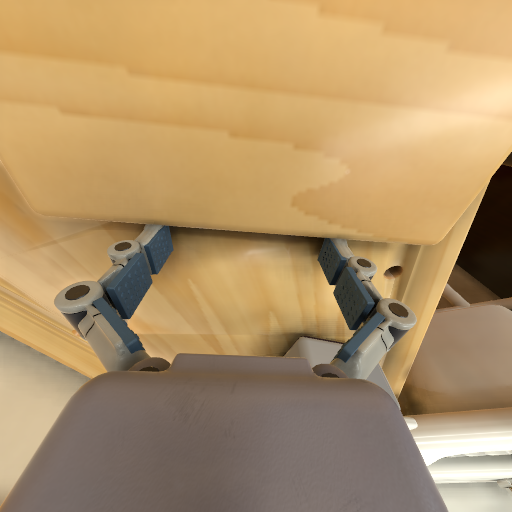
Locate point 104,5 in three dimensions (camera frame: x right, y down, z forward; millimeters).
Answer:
(-52, -86, 67)

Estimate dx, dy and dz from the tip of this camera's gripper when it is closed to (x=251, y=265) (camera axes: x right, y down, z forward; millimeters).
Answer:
(2, 18, 22)

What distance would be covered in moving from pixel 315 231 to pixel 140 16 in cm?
11.7

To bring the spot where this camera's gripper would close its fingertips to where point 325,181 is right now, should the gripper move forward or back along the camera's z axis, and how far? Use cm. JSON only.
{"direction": "back", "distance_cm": 3.6}

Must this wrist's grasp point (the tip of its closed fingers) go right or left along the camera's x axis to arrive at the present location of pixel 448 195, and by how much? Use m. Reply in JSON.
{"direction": "right", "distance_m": 0.112}

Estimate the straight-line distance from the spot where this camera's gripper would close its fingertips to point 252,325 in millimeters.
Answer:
113

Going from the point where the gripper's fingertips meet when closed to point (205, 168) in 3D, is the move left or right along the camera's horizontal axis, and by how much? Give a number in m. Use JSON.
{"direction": "left", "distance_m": 0.020}

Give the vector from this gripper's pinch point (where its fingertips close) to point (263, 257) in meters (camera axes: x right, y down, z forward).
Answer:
(0.012, 0.012, 0.017)

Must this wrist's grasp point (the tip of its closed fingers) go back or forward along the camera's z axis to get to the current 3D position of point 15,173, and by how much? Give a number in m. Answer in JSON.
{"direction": "back", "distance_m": 0.039}

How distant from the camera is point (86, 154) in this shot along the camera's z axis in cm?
9.5

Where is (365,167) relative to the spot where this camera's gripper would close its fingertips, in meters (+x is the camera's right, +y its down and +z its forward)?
(0.061, -0.035, -0.040)

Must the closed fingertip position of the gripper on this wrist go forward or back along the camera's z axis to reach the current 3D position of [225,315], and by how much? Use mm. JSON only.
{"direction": "forward", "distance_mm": 63}

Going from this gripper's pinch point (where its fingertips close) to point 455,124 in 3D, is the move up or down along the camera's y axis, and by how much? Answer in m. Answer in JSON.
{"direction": "up", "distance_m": 0.049}

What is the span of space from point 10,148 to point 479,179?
236 mm

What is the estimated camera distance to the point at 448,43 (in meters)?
0.073

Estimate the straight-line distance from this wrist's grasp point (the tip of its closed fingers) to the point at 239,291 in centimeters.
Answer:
6.0

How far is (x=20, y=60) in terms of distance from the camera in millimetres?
76

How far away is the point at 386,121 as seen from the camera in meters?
0.088

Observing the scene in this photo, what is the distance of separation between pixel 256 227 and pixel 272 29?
0.267 feet

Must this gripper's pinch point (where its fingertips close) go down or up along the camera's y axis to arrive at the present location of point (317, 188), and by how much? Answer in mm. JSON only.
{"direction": "up", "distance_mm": 26}
